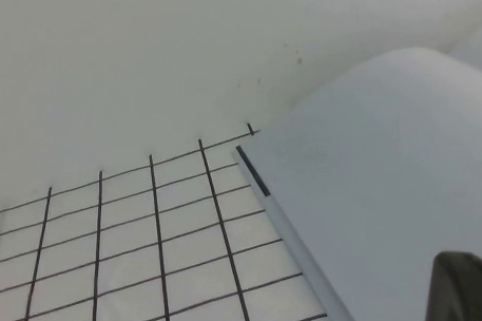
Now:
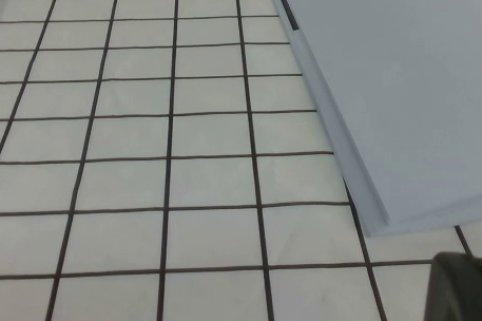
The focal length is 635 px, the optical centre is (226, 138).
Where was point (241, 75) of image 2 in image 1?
[225, 255]
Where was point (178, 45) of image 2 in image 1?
[163, 240]
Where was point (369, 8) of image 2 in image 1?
[327, 160]
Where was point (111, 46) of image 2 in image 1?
[101, 258]
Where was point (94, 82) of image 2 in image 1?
[90, 300]
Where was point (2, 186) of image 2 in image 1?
out of view
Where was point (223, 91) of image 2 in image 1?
[211, 276]
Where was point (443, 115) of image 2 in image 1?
[415, 252]
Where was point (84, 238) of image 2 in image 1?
out of view
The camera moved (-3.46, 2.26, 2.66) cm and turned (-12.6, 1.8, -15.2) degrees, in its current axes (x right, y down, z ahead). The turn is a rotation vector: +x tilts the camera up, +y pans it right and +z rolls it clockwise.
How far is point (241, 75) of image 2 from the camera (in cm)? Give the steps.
Match in image 1: (225, 255)
Lens distortion: small
Without the rotation = (225, 255) rotated by (12.6, -1.8, 15.2) degrees = (193, 109)
Shift in x = 193 - 241 = -48 px
Pixels from centre = 193 - 226 = -33 px
Depth = (focal length * move right - pixels from centre * move ahead) / shift = (635 * (-3.46) - (-33) * 2.66) / (-48) = (-2197.1 - (-87.78)) / (-48) = -2109.32 / (-48) = 43.9 cm
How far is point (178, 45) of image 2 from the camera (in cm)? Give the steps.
Match in image 1: (163, 240)
Lens distortion: small
Without the rotation = (163, 240) rotated by (12.6, -1.8, 15.2) degrees = (137, 79)
Shift in x = 137 - 178 = -41 px
Pixels from centre = 137 - 226 = -89 px
Depth = (focal length * move right - pixels from centre * move ahead) / shift = (635 * (-3.46) - (-89) * 2.66) / (-41) = (-2197.1 - (-236.74)) / (-41) = -1960.36 / (-41) = 47.8 cm
